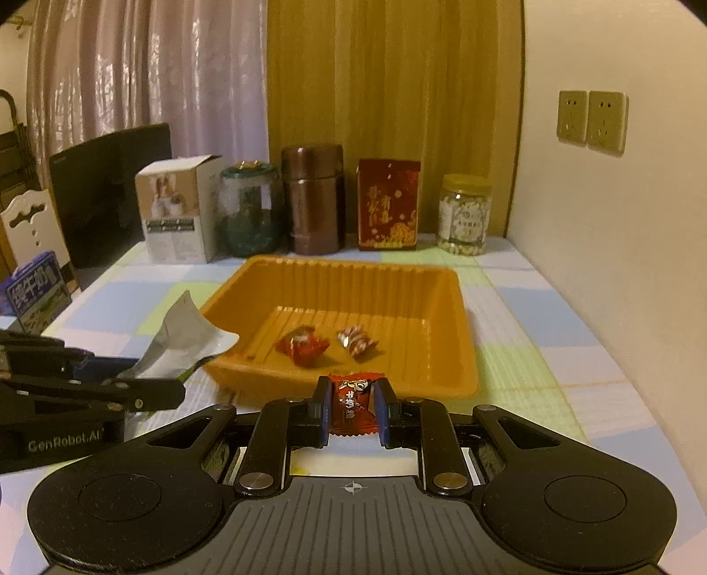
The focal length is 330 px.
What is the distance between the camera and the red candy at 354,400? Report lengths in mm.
128 mm

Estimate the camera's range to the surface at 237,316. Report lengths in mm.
369 mm

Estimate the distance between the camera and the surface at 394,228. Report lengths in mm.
566 mm

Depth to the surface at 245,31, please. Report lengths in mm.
1007 mm

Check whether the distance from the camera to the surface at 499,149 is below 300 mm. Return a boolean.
False

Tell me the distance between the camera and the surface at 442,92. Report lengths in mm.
512 mm

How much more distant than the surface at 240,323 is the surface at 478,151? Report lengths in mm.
201 mm

